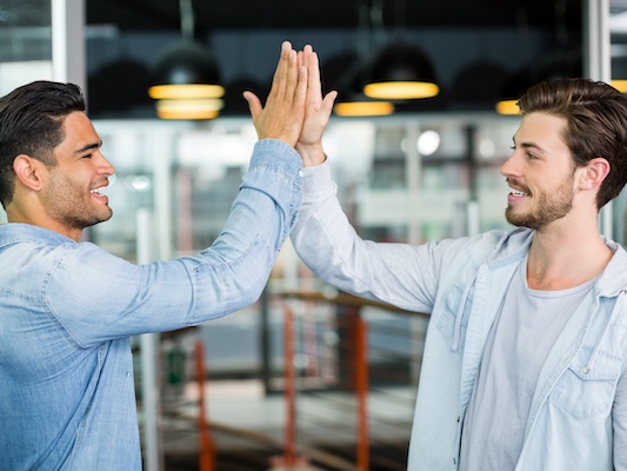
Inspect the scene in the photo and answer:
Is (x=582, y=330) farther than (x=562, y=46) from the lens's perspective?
No

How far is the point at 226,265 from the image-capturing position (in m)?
1.47

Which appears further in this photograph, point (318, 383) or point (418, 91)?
point (318, 383)

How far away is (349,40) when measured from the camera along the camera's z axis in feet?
23.9

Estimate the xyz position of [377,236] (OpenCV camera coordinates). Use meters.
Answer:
(0.55, 0.01, 7.75)

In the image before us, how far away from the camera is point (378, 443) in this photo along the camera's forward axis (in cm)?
591

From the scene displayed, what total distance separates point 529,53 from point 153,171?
10.9 ft

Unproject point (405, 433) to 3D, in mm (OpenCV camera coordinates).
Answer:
(651, 1406, 6329)

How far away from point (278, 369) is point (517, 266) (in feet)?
19.4

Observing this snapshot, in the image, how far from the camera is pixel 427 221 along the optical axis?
7.74 meters

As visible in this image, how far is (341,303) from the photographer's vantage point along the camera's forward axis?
466 centimetres

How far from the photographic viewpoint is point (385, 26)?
7.18 metres

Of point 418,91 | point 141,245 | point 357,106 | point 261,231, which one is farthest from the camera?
point 357,106

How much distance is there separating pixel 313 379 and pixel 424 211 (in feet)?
5.68

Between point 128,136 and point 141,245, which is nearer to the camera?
point 141,245

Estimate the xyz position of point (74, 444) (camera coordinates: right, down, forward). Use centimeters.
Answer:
(-41, 36, 153)

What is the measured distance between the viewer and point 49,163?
5.13ft

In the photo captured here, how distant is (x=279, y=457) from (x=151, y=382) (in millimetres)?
2143

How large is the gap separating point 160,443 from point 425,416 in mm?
2075

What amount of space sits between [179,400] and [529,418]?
10.9 feet

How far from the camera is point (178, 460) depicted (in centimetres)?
539

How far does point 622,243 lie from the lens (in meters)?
2.82

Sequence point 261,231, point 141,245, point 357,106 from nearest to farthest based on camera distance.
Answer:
point 261,231 → point 141,245 → point 357,106
